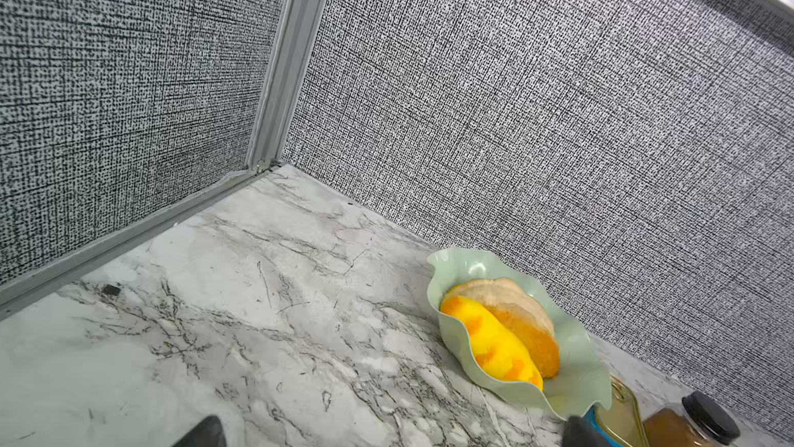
Along the gripper's forward direction, how far do the fingertips have left to the spice jar at (689, 430)?
(A) 5.6 in
(B) 3.3 in
(A)

Where does the spice jar at (689, 430) sit laterally compared with the fingertips?
(A) left: 11.0 in
(B) right: 11.0 in
(B)

